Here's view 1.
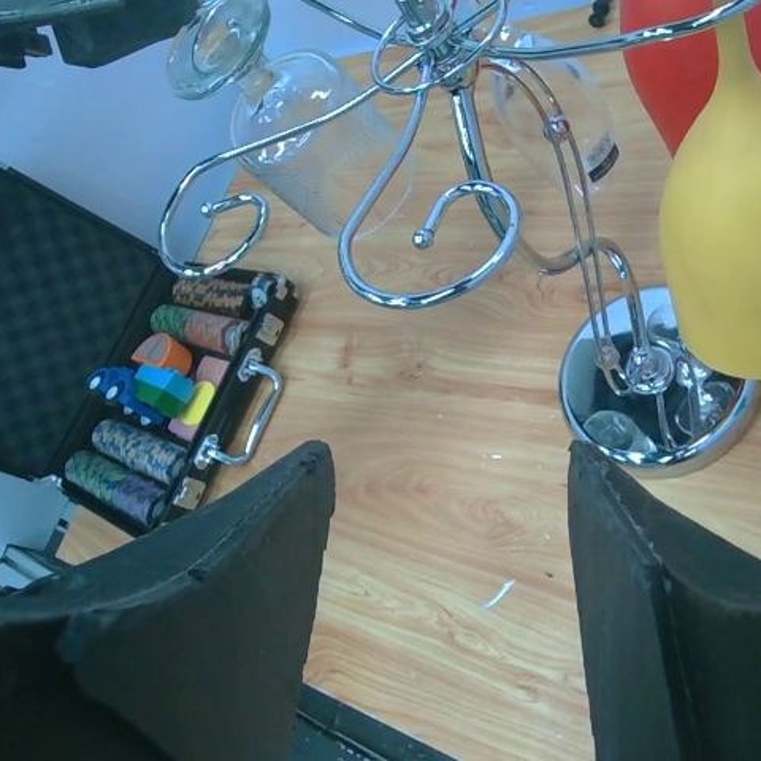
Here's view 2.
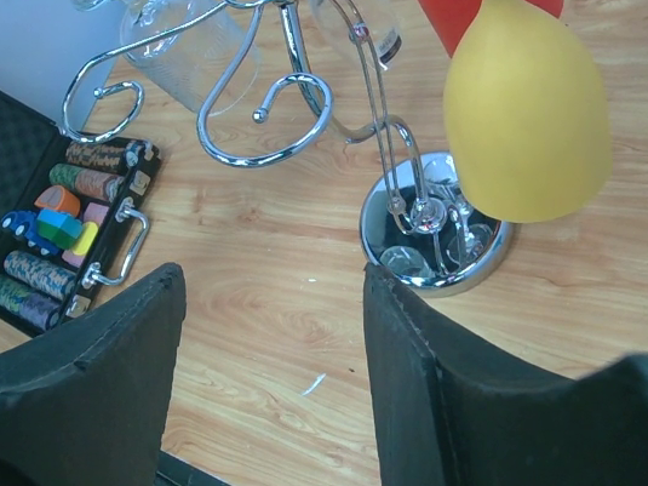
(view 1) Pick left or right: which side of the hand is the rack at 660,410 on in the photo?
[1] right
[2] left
1
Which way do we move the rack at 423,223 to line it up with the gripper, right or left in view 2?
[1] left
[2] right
1
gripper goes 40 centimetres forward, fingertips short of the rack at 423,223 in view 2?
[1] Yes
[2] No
2
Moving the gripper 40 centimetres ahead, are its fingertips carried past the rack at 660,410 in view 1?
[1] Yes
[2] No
1
